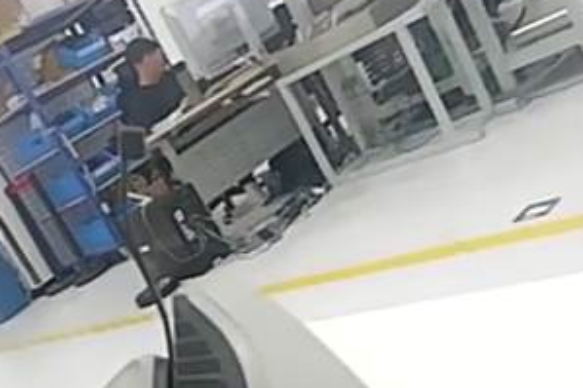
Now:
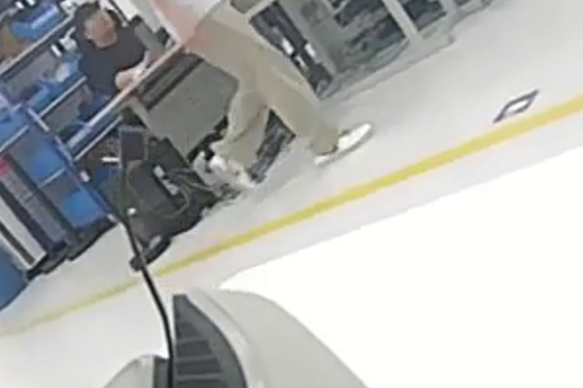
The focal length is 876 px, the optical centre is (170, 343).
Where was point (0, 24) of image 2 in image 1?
[47, 47]
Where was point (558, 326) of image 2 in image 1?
out of view
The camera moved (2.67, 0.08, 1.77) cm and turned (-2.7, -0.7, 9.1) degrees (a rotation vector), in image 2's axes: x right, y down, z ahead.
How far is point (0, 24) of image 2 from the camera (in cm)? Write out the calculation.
Same point in image 1: (47, 47)
Lens distortion: small
Corrected for the turn = (47, 47) rotated by (2.7, 0.7, -9.1) degrees = (7, 24)
Disparity in x = 7 - 0 = 7 px, too small to triangulate
Depth by eye ~ 460.9 cm
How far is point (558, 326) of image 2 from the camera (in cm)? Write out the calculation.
Same point in image 1: out of view, so can't triangulate
Depth by eye ~ 42.6 cm
